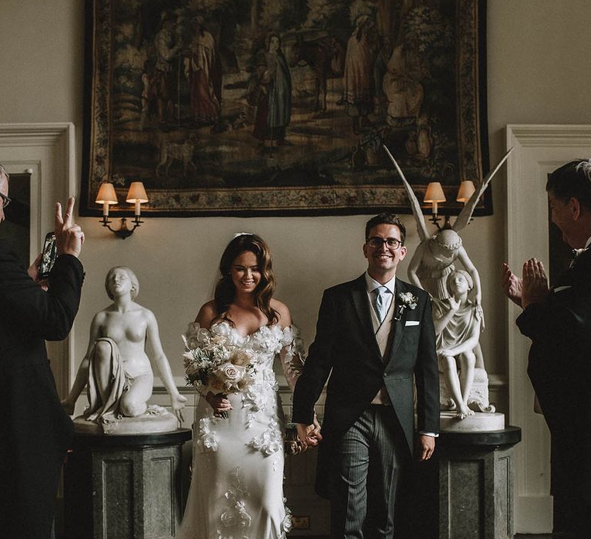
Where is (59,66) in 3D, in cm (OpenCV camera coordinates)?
(-199, -171, 626)

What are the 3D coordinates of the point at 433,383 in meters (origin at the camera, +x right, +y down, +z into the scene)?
(0.80, 0.66, 4.33)

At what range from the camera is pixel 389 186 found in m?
6.09

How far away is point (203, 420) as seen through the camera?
175 inches

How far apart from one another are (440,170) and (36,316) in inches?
162

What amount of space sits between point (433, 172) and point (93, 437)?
333 centimetres

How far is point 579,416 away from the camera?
246cm

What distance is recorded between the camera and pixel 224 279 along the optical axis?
186 inches

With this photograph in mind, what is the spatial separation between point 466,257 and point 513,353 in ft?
3.56

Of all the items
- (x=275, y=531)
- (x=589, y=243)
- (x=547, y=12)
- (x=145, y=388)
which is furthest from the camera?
(x=547, y=12)

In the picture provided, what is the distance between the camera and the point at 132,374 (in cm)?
514

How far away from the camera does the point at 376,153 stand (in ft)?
20.0

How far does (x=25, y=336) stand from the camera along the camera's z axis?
2.83 meters

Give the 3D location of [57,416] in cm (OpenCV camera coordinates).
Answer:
(-91, 56, 284)

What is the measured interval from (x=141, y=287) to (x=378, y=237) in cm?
258

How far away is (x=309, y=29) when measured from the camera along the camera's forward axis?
6.19 metres

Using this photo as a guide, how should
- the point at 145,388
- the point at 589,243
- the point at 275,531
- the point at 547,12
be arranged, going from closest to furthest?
1. the point at 589,243
2. the point at 275,531
3. the point at 145,388
4. the point at 547,12

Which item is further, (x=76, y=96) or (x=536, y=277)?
(x=76, y=96)

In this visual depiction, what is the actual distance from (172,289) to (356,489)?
8.73 feet

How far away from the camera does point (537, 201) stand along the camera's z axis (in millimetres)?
6132

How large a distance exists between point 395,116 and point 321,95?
25.0 inches

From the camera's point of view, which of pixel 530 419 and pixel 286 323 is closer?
pixel 286 323

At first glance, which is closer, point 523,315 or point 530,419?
point 523,315
